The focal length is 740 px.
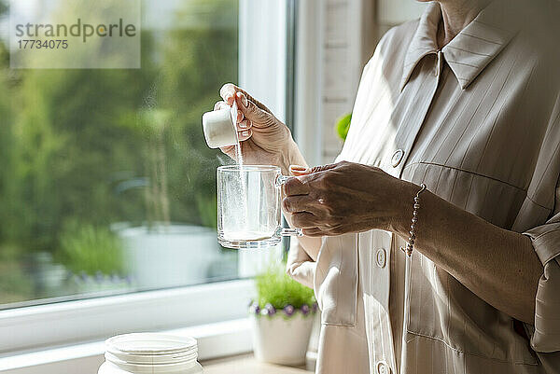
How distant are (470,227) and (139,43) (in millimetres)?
1054

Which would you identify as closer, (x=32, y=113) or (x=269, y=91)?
(x=32, y=113)

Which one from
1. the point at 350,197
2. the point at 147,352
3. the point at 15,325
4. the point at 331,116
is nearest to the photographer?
the point at 350,197

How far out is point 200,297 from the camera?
1.95 metres

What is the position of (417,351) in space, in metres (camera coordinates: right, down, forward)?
(0.23, 0.27, 1.22)

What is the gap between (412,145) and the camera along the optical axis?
4.13ft

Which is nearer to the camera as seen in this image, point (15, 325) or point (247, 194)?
point (247, 194)

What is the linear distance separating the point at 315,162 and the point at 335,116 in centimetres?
15

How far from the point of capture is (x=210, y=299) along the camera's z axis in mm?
1966

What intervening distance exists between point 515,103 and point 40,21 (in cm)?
105

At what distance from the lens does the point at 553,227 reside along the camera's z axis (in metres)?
1.07

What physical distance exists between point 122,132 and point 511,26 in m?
0.97

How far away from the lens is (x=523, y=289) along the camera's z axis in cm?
109

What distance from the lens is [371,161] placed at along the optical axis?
1.34m

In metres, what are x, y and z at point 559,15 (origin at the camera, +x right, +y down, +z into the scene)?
(0.46, -0.28, 1.22)

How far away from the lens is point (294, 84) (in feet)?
6.93

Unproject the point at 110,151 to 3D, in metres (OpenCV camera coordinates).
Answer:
(-0.41, -0.09, 1.80)

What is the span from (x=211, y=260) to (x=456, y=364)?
956 mm

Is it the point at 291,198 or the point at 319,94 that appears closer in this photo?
the point at 291,198

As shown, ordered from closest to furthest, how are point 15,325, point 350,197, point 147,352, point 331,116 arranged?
point 350,197 → point 147,352 → point 15,325 → point 331,116

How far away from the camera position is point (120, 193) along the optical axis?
1824mm

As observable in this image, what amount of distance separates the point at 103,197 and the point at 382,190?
922 mm

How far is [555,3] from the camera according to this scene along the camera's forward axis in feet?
4.05
